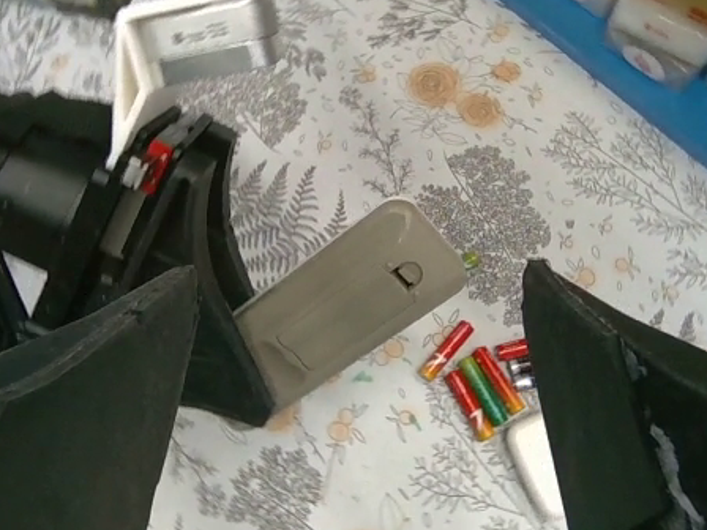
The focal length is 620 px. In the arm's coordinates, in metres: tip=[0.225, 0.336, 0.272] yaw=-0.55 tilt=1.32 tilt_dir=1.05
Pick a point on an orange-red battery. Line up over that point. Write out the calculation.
Orange-red battery: at (456, 384)
Where the gripper would land: (415, 410)
Error right in the picture: about 0.026 m
Error up in the picture: about 0.013 m
Picture right, in the arm's axes = (cos(yaw), sin(yaw)) = (cos(-0.55), sin(-0.55)) = (0.853, -0.523)
Picture up, in the arm's axes = (-sin(yaw), cos(yaw)) = (0.523, 0.853)
Move = error right * picture right + error up * picture up = 0.026 * (0.853, -0.523) + 0.013 * (0.523, 0.853) = (0.029, -0.003) m
Target = tip + move = (0.225, 0.336) + (0.029, -0.003) = (0.254, 0.333) m
Distance to move = sqrt(0.029^2 + (-0.003)^2) = 0.029 m
Lined up before moving (within 0.02 m)? 0.029 >= 0.02, so no
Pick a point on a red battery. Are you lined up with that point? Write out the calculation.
Red battery: at (453, 343)
Where the gripper would land: (415, 410)
Error right in the picture: about 0.026 m
Error up in the picture: about 0.038 m
Picture right, in the arm's axes = (cos(yaw), sin(yaw)) = (cos(-0.55), sin(-0.55)) = (0.853, -0.523)
Picture up, in the arm's axes = (-sin(yaw), cos(yaw)) = (0.523, 0.853)
Move = error right * picture right + error up * picture up = 0.026 * (0.853, -0.523) + 0.038 * (0.523, 0.853) = (0.042, 0.019) m
Target = tip + move = (0.225, 0.336) + (0.042, 0.019) = (0.267, 0.355) m
Distance to move = sqrt(0.042^2 + 0.019^2) = 0.046 m
Lined up (within 0.02 m)? 0.046 >= 0.02, so no
